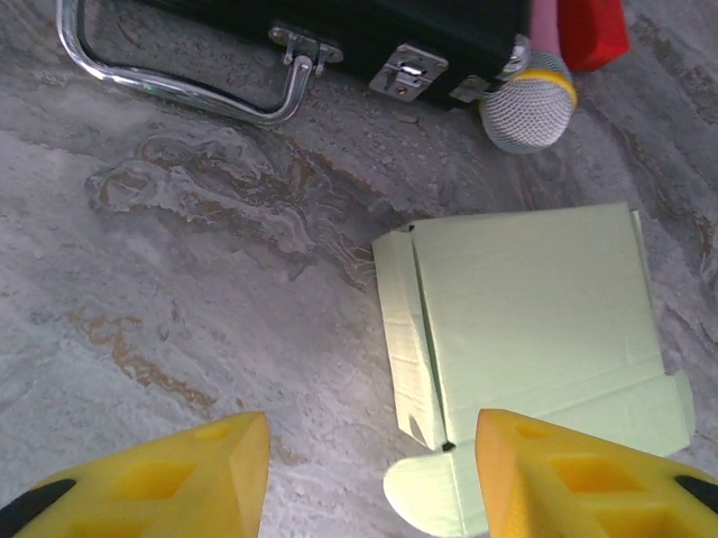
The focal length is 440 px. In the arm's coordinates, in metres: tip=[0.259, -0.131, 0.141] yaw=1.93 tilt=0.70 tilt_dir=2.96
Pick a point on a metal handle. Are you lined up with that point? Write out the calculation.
Metal handle: pixel (168, 84)
Where the gripper would land if lowered vertically: (263, 377)
Error right in the picture ≈ -0.050 m
Error up in the picture ≈ 0.132 m
Picture right, in the arm's axes = (cos(yaw), sin(yaw)) = (cos(1.93), sin(1.93)) = (-0.352, 0.936)
Picture up, in the arm's axes = (-sin(yaw), cos(yaw)) = (-0.936, -0.352)
Move = error right × picture right + error up × picture up = -0.050 × (-0.352, 0.936) + 0.132 × (-0.936, -0.352) = (-0.106, -0.093) m
Target = tip + move = (0.259, -0.131) + (-0.106, -0.093) = (0.153, -0.224) m
Distance to move = √((-0.106)² + (-0.093)²) = 0.141 m
Lined up (within 0.02 m)? 0.141 ≥ 0.02, so no
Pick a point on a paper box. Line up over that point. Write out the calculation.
Paper box: pixel (539, 314)
Where the gripper would land if lowered vertically: (263, 377)
Error right in the picture ≈ 0.125 m
Error up in the picture ≈ 0.030 m
Picture right, in the arm's axes = (cos(yaw), sin(yaw)) = (cos(1.93), sin(1.93)) = (-0.352, 0.936)
Picture up, in the arm's axes = (-sin(yaw), cos(yaw)) = (-0.936, -0.352)
Move = error right × picture right + error up × picture up = 0.125 × (-0.352, 0.936) + 0.030 × (-0.936, -0.352) = (-0.072, 0.106) m
Target = tip + move = (0.259, -0.131) + (-0.072, 0.106) = (0.187, -0.025) m
Distance to move = √((-0.072)² + 0.106²) = 0.128 m
Lined up before the move (within 0.02 m)? 0.128 ≥ 0.02, so no
